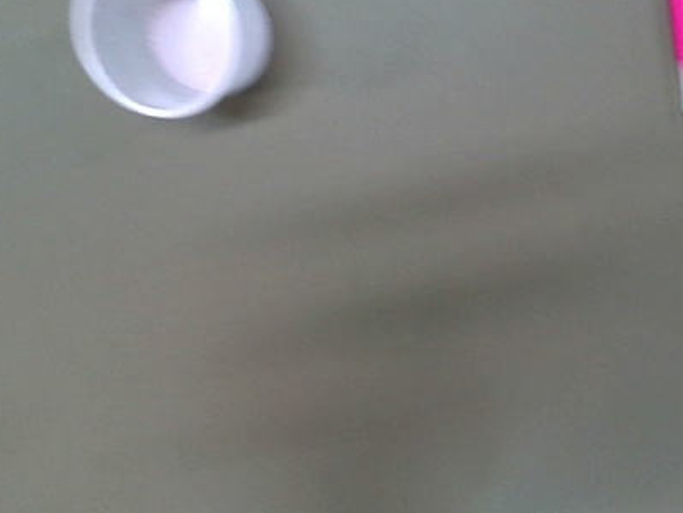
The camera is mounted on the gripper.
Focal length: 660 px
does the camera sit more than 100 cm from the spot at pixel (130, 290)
no
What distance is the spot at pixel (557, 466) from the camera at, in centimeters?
I'd say 53.0 cm.
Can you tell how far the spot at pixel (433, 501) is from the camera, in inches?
Close to 21.9 in.
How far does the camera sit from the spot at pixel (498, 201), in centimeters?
It's roughly 46.8 cm from the lens.
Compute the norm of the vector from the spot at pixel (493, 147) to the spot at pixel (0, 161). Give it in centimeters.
It's about 35.7 cm.
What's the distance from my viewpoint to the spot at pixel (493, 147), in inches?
Roughly 18.0 in from the viewpoint.
